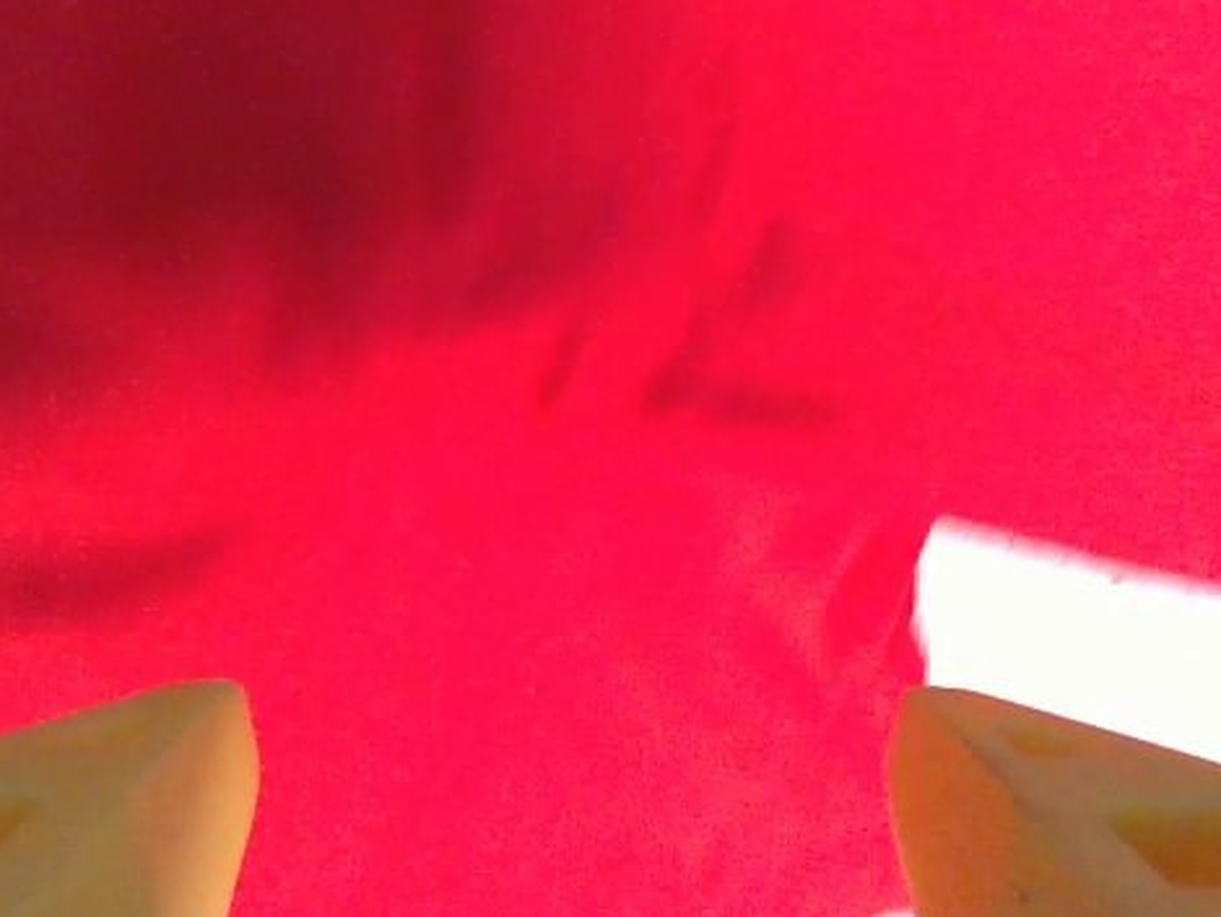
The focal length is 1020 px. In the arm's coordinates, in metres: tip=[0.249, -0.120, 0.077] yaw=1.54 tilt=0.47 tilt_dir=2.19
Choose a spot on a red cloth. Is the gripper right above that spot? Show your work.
Red cloth: at (427, 242)
Spot straight below the gripper: (410, 514)
Offset right in the image ≈ 0.003 m
Offset up in the image ≈ 0.041 m
Image right, in the arm's axes = (cos(yaw), sin(yaw)) = (cos(1.54), sin(1.54)) = (0.031, 1.000)
Image up, in the arm's axes = (-sin(yaw), cos(yaw)) = (-1.000, 0.031)
Move = offset right × image right + offset up × image up = 0.003 × (0.031, 1.000) + 0.041 × (-1.000, 0.031) = (-0.041, 0.004) m
Goal = tip + move = (0.249, -0.120) + (-0.041, 0.004) = (0.208, -0.116) m
Length of the move = √((-0.041)² + 0.004²) = 0.041 m
Lined up (within 0.02 m)? 0.041 ≥ 0.02, so no
